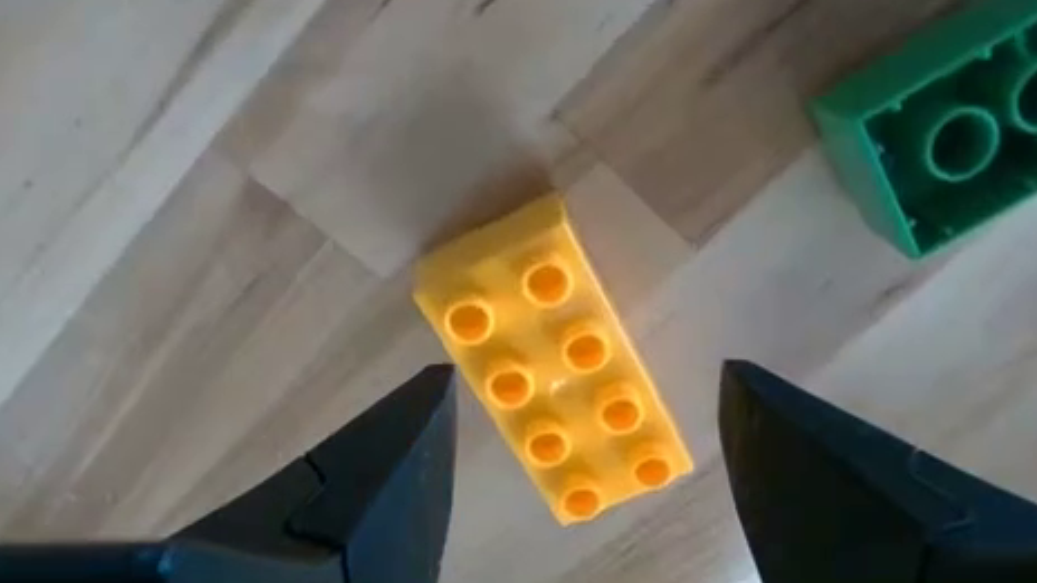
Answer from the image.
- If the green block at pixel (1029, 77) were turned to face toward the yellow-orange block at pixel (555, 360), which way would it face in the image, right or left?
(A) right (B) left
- B
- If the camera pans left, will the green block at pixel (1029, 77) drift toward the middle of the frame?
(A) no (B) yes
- A
